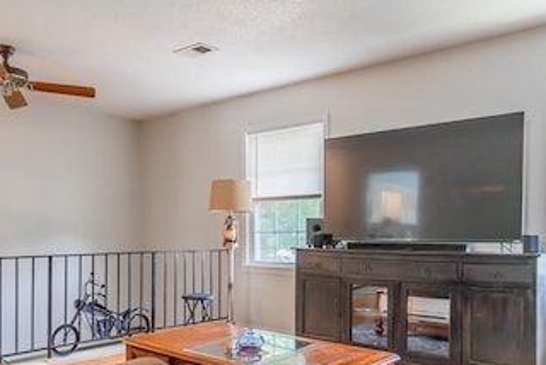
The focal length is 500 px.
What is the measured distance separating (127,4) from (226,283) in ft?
10.9

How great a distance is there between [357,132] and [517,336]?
212 cm

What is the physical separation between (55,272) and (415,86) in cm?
414

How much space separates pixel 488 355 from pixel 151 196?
4.29 m

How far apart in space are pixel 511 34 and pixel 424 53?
61 cm

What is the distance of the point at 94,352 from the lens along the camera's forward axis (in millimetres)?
4193

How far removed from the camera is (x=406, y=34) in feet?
13.0

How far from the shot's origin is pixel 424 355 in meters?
3.73

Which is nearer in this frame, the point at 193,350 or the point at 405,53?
the point at 193,350

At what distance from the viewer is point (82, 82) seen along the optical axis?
188 inches

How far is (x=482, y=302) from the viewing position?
3.53 metres

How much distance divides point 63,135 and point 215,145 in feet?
5.76

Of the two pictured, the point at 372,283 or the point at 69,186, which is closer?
the point at 372,283

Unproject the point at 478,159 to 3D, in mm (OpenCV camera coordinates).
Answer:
(1448, -140, 3861)

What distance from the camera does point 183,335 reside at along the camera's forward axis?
2.91 m

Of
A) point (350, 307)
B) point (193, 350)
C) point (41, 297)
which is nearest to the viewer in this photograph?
point (193, 350)

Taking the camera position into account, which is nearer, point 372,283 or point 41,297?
point 372,283

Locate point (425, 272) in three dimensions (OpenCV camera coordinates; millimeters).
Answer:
(1096, 674, 3783)

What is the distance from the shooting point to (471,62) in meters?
4.18

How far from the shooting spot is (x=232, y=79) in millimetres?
4912

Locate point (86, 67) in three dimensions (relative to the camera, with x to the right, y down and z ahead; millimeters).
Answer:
(-1657, -1002, 4352)

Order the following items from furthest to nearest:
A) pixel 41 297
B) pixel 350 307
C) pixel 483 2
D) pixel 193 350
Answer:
pixel 41 297 → pixel 350 307 → pixel 483 2 → pixel 193 350

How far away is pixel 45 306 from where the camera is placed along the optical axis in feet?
17.1
